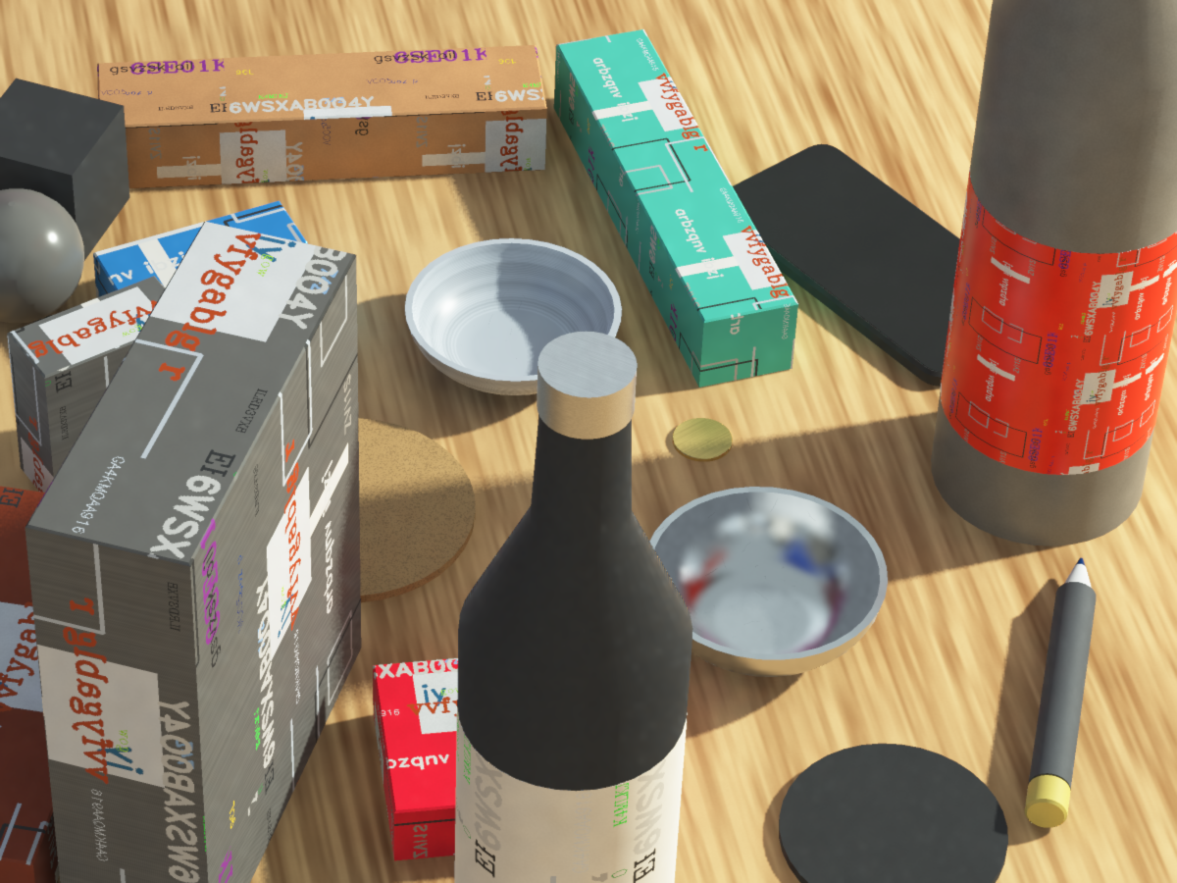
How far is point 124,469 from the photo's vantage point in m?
1.218

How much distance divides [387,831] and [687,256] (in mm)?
315

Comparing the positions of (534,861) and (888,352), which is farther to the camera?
(888,352)

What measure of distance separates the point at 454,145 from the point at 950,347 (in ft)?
0.930

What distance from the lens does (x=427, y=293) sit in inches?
61.74

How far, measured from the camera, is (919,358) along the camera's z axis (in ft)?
5.130

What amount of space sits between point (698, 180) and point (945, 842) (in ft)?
1.171

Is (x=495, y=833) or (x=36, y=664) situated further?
(x=36, y=664)

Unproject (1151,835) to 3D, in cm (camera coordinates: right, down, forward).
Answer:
(21.1, 14.8, 138.4)

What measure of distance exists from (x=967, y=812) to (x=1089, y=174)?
0.243 meters

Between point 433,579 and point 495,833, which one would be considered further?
point 433,579

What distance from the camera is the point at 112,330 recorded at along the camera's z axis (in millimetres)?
1459

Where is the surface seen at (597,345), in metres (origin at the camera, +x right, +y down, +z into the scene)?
(0.003, -0.029, 1.122)

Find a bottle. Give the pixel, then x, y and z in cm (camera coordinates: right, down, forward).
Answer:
(574, 657), at (-0.4, 6.8, 116.0)

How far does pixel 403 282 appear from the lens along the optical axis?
63.04 inches

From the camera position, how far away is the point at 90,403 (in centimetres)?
146.2

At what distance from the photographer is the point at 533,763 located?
118.6 centimetres

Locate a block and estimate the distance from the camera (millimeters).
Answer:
(66, 153), 1576 millimeters

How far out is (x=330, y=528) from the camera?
1351mm
